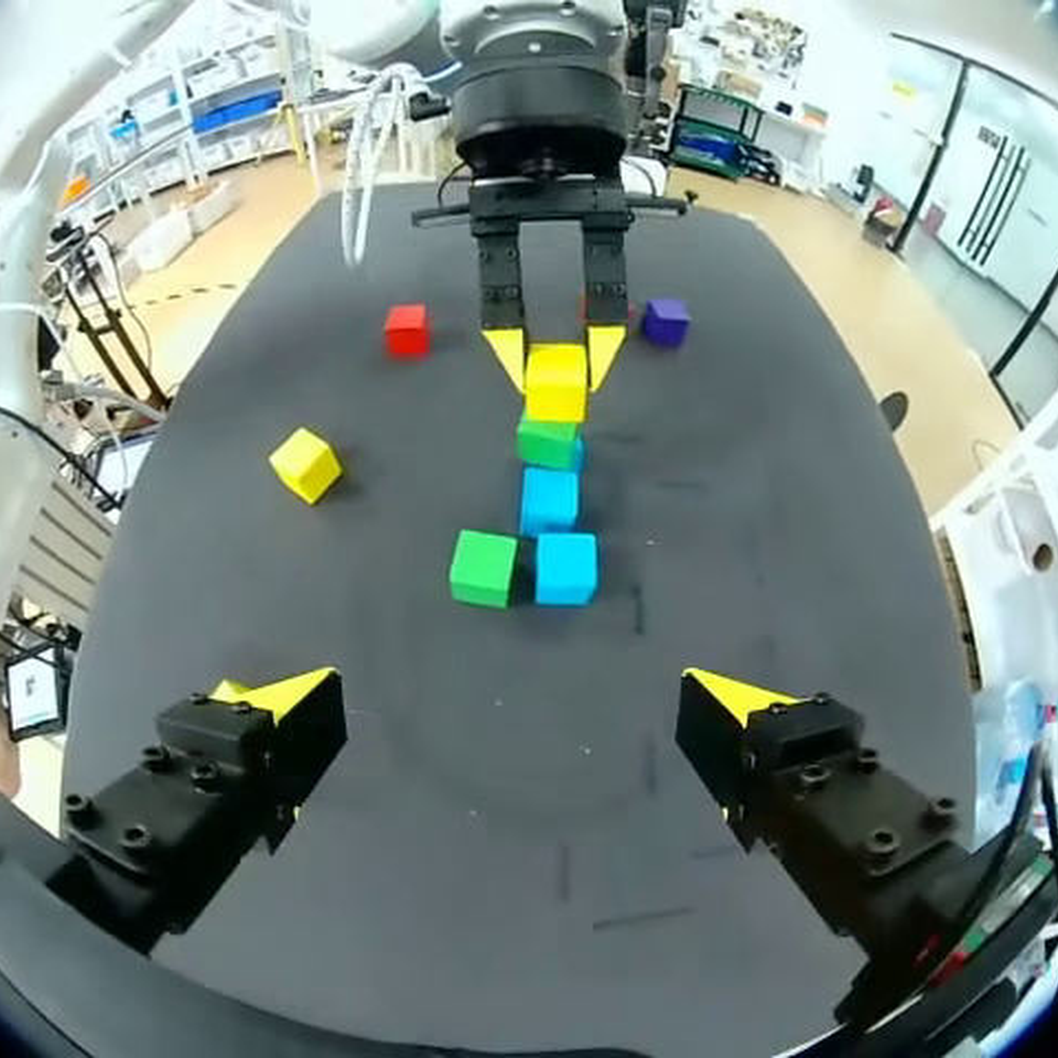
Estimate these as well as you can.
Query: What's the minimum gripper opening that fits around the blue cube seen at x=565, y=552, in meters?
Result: About 0.03 m.
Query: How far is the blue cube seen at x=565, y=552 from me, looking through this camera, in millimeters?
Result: About 241 mm.
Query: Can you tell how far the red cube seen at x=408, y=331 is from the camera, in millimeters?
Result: About 331 mm.
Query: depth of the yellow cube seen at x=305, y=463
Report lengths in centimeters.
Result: About 26 cm.
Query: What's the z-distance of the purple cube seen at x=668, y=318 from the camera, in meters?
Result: About 0.35 m.
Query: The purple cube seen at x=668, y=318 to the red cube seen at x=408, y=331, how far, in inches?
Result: About 8 in.
